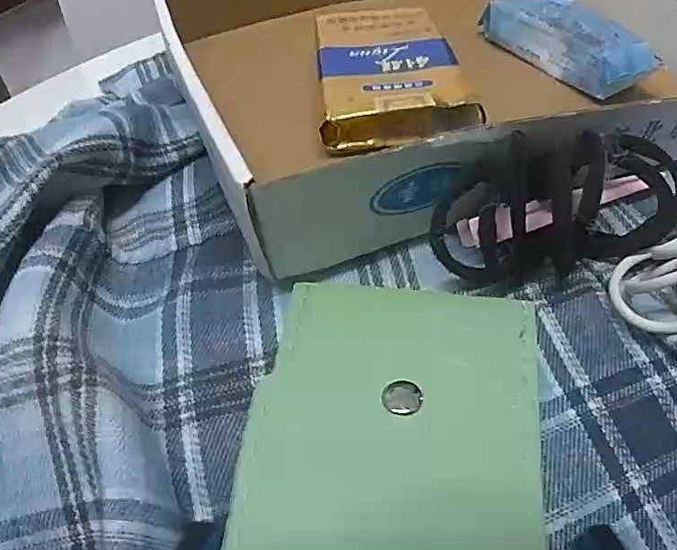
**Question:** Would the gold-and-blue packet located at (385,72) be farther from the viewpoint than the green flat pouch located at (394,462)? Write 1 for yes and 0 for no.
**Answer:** 1

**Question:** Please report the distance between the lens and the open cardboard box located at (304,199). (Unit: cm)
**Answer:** 14.3 cm

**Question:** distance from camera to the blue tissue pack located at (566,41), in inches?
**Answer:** 8.8 in

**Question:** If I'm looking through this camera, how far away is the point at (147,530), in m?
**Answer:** 0.105 m

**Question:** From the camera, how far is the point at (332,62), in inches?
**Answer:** 8.3 in

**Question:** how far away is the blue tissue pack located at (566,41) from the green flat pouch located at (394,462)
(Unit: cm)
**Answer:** 20.5 cm

